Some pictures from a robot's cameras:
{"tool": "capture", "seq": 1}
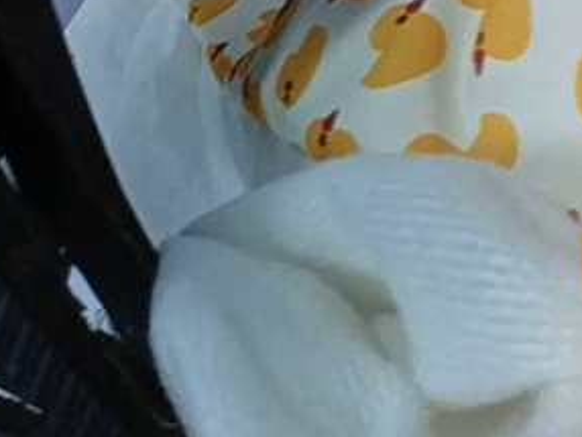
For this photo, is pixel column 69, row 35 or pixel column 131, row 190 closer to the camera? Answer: Pixel column 131, row 190.
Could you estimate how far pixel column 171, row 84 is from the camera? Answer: 21.6 cm.
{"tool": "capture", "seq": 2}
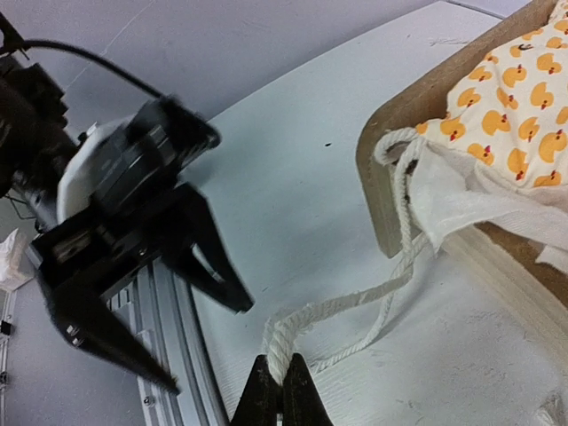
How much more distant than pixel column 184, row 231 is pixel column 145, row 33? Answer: 23.8 cm.
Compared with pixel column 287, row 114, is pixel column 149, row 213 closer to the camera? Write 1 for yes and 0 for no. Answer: 1
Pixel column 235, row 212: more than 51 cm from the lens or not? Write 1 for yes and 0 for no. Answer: 0
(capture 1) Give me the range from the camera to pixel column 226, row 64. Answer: 16.7 cm.
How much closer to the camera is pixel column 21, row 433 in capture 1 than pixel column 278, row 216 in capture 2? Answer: 26.9 cm.
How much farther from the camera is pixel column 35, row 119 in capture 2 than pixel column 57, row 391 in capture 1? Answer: 6.9 cm.
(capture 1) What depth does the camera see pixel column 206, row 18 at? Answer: 17.8 cm.
